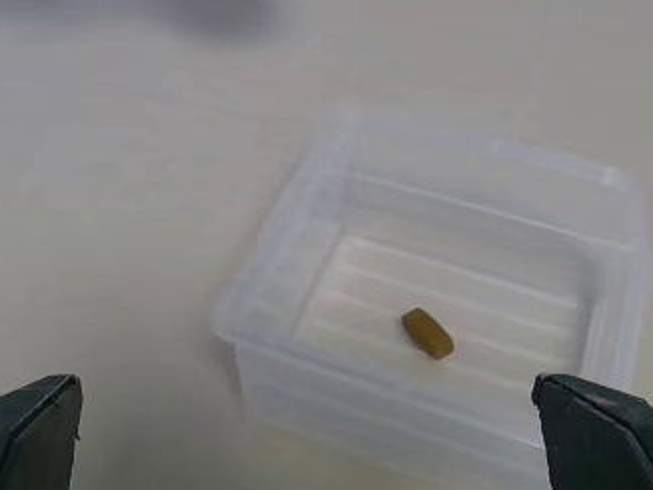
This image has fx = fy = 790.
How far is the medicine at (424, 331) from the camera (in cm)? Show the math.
Actual size ~ 1.9 cm
Endpoints: (405, 313), (448, 355)
Size in the image = sqrt((448 - 405)**2 + (355 - 313)**2) = 60 px
Distance from the camera = focal length * actual size / size in the image = 790 * 1.9 / 60 = 25.0 cm
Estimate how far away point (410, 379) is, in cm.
23.7
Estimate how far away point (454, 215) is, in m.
0.277
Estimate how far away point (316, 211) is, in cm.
28.3
